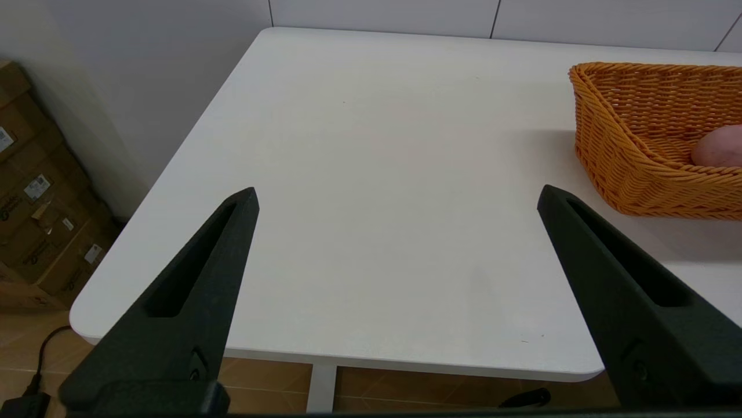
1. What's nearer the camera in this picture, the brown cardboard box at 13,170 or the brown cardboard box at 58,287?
The brown cardboard box at 13,170, by the look of it.
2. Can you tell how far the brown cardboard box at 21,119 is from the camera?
Somewhere near 87.2 cm.
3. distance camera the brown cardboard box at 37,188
It's roughly 93.2 cm from the lens.
